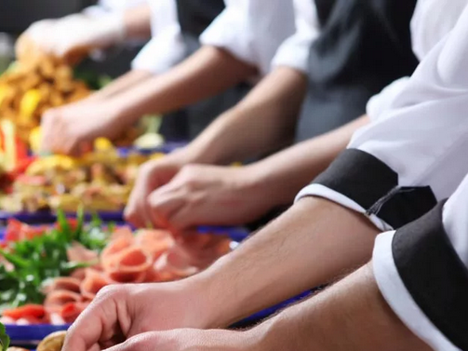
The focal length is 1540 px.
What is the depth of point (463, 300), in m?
1.31
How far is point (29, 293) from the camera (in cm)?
181.0
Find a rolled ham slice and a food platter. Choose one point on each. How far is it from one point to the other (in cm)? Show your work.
Rolled ham slice: at (128, 265), depth ≈ 183.6 cm
Food platter: at (22, 216), depth ≈ 210.8 cm
Gap across the image ≈ 16.3 cm
Depth gap = 210.8 - 183.6 = 27.2 cm
Total distance = √(gap across the image² + depth gap²) = √(16.3² + 27.2²) = 31.7 cm
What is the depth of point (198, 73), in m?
2.32
